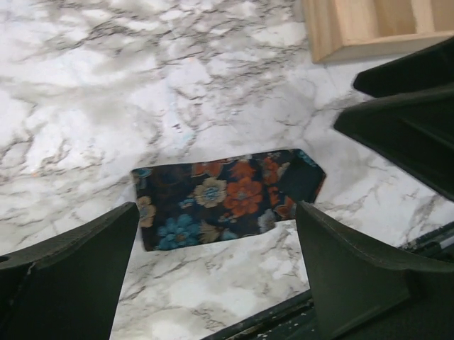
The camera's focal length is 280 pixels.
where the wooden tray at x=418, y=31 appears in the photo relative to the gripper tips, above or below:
above
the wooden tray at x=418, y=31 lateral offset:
22.8 centimeters to the right
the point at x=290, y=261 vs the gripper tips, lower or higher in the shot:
lower
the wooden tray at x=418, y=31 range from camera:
32.0 centimeters
